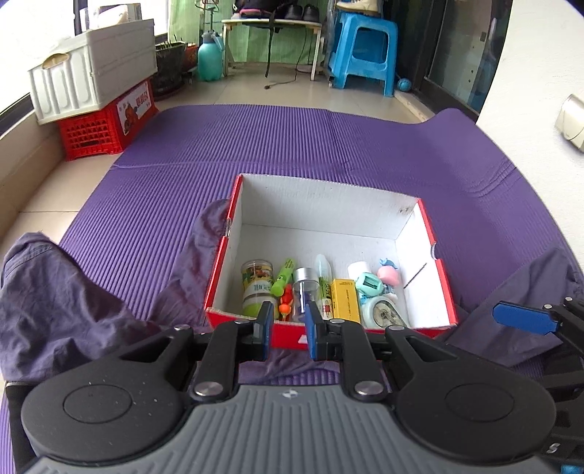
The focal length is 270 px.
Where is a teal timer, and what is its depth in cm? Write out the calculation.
Position in the image: (369, 284)
Edge pixels: (360, 294), (378, 278)
Size in the image = sqrt((378 - 360)^2 + (294 - 278)^2) = 24 px
Actual size ≈ 3.3 cm
Depth = focal length * actual size / size in the image = 270 * 3.3 / 24 = 37.1 cm
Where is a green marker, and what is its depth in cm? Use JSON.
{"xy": [283, 279], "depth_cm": 35.0}
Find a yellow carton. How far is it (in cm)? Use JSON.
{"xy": [345, 300], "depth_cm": 35.0}
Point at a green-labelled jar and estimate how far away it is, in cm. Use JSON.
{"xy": [257, 287], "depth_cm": 33.6}
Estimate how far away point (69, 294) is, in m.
0.239
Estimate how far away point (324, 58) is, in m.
1.181
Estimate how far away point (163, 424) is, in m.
0.044
